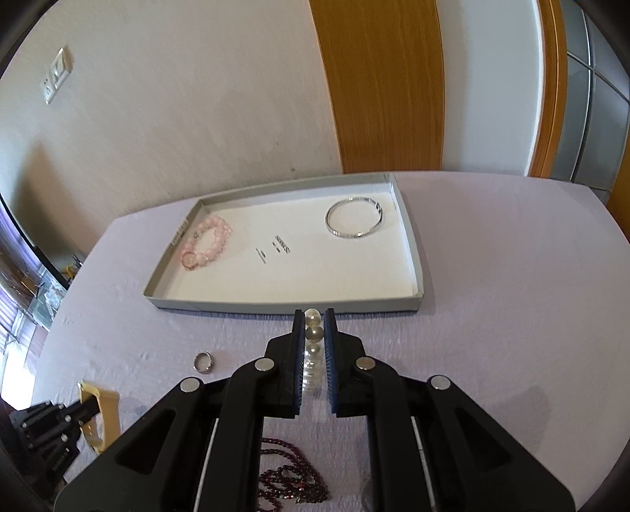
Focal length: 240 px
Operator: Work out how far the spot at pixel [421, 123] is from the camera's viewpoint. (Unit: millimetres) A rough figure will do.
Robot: 288 mm
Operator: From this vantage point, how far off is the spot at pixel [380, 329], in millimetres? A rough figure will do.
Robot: 195 mm
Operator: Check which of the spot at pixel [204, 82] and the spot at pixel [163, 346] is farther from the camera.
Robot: the spot at pixel [204, 82]
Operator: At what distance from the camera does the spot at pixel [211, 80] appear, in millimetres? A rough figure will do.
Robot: 275 mm
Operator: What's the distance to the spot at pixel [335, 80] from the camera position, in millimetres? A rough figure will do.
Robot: 263 mm
